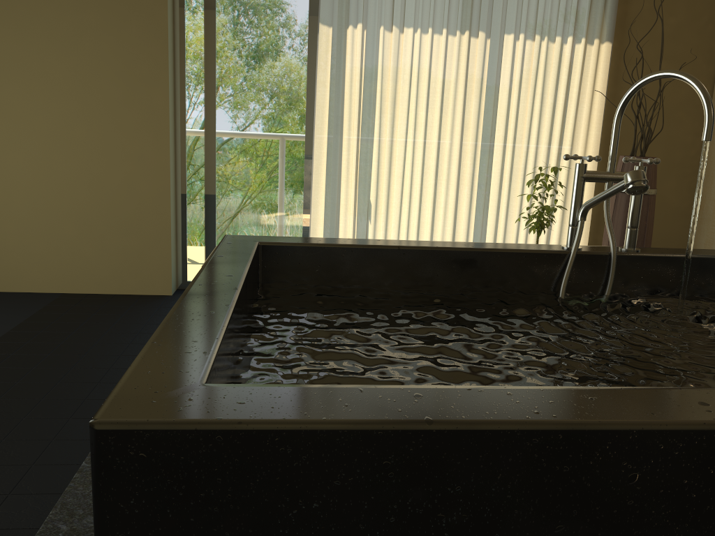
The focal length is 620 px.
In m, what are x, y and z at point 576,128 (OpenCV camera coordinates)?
(1.33, -0.79, 3.75)

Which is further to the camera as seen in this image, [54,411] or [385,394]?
[54,411]

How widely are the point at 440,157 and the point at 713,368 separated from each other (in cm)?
271

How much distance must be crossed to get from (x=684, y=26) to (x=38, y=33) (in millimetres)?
3749

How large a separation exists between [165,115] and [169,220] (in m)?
0.61

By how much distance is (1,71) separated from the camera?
3.44 metres

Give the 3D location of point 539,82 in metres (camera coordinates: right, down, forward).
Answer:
(1.08, -1.05, 3.68)

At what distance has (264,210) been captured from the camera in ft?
12.8

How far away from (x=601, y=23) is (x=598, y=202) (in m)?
2.58

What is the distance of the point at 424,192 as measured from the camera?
12.3 ft

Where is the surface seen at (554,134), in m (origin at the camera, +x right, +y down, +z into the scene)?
(1.19, -0.75, 3.74)

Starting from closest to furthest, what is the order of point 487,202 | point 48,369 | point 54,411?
point 54,411 → point 48,369 → point 487,202

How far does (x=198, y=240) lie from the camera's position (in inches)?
154

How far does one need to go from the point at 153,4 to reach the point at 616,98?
2773 millimetres

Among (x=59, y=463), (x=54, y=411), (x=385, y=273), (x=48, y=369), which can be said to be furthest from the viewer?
(x=48, y=369)

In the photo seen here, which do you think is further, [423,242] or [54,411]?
[54,411]

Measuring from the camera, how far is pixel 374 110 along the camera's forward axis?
3.63m

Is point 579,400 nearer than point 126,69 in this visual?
Yes

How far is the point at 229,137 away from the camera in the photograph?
12.4ft

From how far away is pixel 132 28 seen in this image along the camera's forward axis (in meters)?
3.46

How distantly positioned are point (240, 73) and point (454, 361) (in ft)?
10.0

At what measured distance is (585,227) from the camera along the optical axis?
3.90m

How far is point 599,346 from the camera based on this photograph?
122 centimetres
